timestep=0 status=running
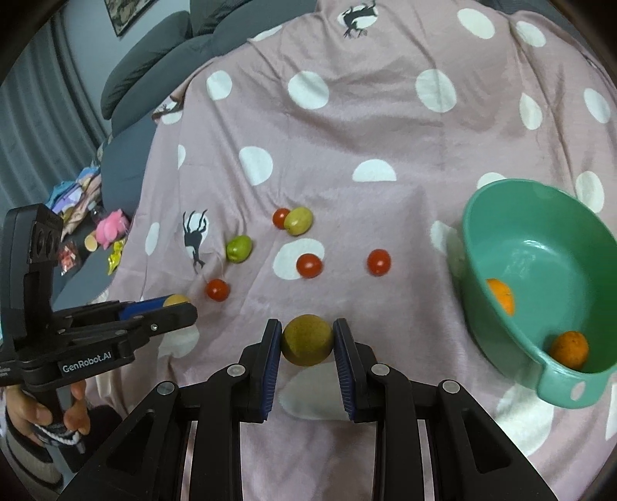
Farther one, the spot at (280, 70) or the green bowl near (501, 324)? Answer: The spot at (280, 70).
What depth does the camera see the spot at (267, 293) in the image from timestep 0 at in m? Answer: Approx. 0.275 metres.
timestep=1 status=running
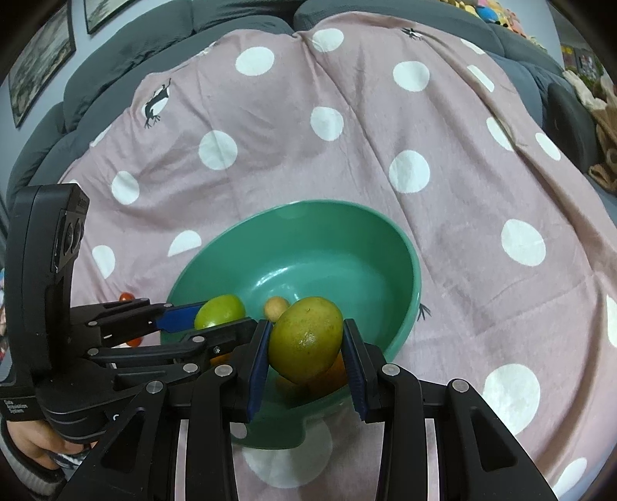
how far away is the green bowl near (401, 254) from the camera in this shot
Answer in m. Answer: Approx. 0.165 metres.
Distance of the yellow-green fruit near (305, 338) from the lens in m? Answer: Approx. 0.097 metres.
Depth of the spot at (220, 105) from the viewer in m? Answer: Approx. 0.310 metres.
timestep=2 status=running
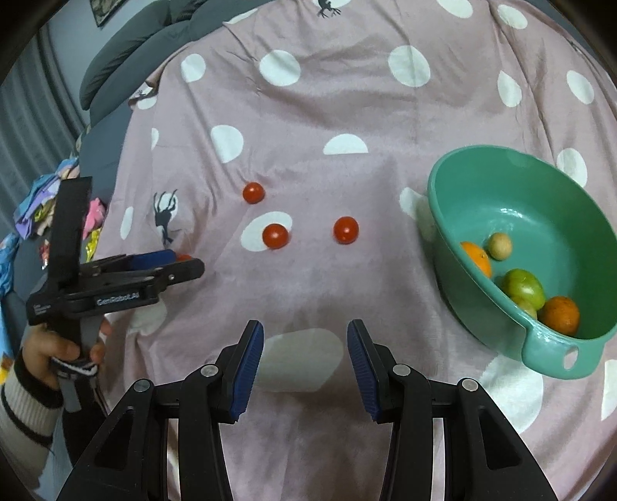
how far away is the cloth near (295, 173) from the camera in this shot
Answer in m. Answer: Approx. 0.321 metres.
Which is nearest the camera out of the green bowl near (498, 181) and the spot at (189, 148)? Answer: The green bowl near (498, 181).
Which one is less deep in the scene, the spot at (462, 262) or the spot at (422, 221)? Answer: The spot at (462, 262).
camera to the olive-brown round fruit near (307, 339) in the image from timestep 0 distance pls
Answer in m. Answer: Approx. 0.104 metres.
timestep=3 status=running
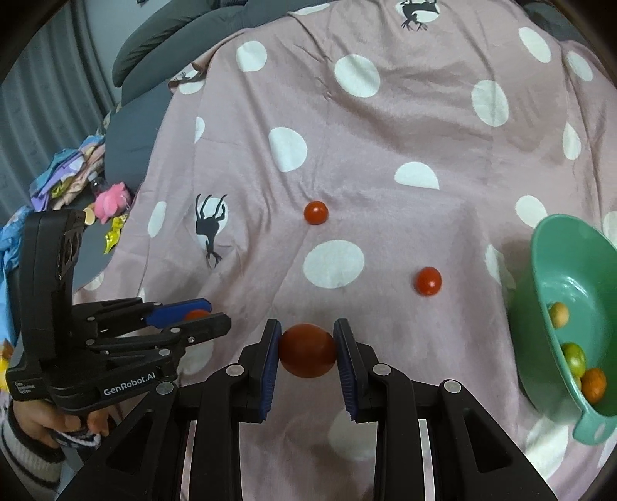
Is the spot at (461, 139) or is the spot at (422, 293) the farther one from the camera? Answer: The spot at (461, 139).
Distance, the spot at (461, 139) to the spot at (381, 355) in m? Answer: Approx. 0.311 metres.
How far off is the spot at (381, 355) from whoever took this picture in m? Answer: Approx. 0.179 metres.
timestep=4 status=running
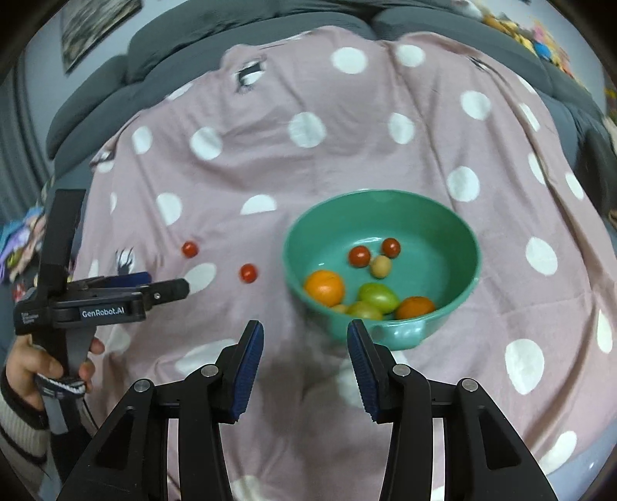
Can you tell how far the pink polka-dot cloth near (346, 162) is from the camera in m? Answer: Approx. 0.434 metres.
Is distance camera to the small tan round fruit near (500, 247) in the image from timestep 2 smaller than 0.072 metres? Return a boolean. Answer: False
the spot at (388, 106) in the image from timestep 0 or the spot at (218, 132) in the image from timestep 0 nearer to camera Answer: The spot at (388, 106) in the image from timestep 0.
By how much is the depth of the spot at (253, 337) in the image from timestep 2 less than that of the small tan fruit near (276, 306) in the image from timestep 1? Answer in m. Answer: 0.120 metres.
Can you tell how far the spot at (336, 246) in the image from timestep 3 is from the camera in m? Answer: Approx. 0.280 metres.
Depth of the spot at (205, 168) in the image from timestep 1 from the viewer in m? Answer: Approx. 0.355 metres.
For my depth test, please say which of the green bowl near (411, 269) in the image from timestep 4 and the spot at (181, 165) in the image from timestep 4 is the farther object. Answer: The spot at (181, 165) in the image from timestep 4.
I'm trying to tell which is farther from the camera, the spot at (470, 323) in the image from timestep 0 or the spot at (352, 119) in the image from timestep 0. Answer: The spot at (352, 119) in the image from timestep 0.
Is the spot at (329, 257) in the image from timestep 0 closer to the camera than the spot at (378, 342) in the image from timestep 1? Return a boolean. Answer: False
